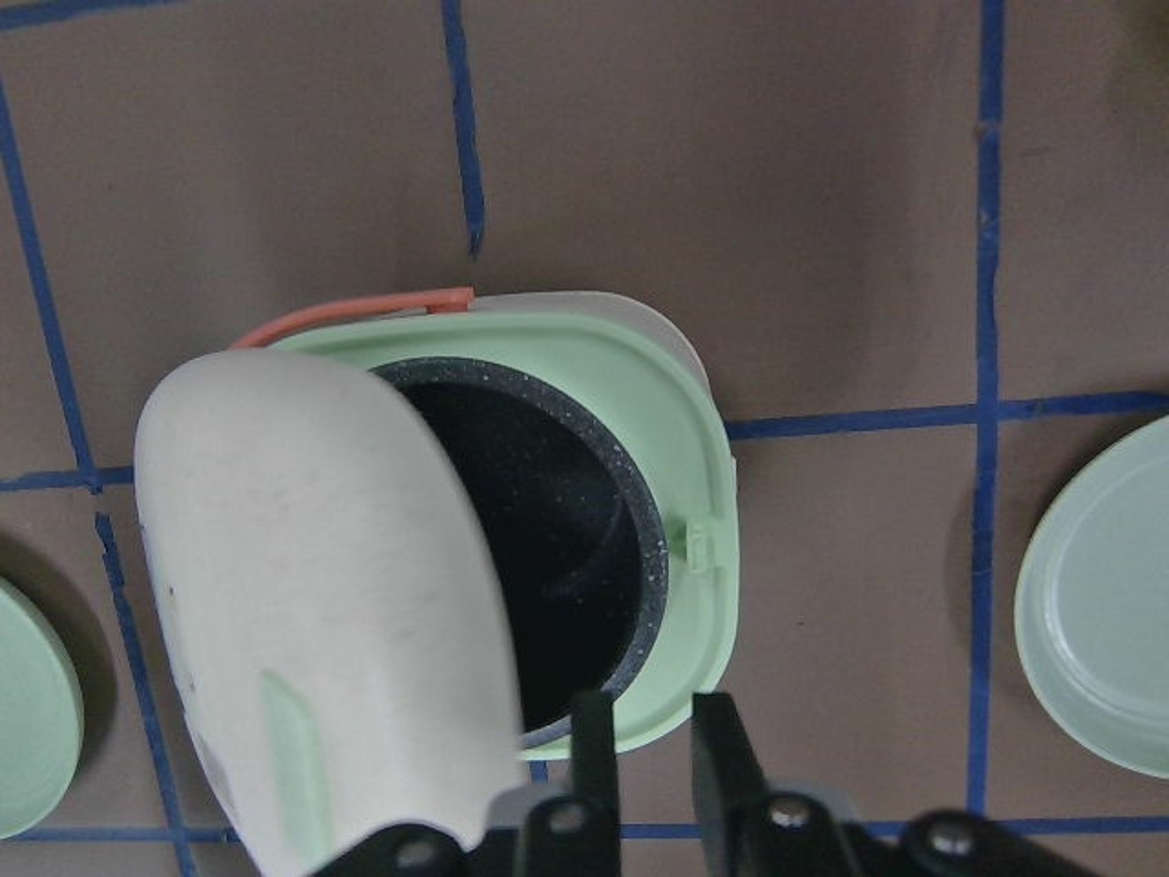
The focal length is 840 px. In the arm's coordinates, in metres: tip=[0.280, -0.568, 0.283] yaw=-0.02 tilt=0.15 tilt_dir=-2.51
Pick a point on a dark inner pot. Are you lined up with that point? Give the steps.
Dark inner pot: pixel (550, 550)
Going straight down, the gripper lands at: (670, 554)
Offset right in the image: about -0.056 m
Offset up in the image: about -0.030 m
Image right, in the arm's axes = (cos(yaw), sin(yaw)) = (cos(-0.02), sin(-0.02)) = (1.000, -0.020)
Image up, in the arm's axes = (-sin(yaw), cos(yaw)) = (0.020, 1.000)
Move = offset right * image right + offset up * image up = -0.056 * (1.000, -0.020) + (-0.030) * (0.020, 1.000) = (-0.057, -0.029) m
New position = tip + move = (0.280, -0.568) + (-0.057, -0.029) = (0.223, -0.597) m
Distance to move = sqrt((-0.057)^2 + (-0.029)^2) = 0.064 m
Lined up (within 0.02 m)? 0.064 >= 0.02, so no
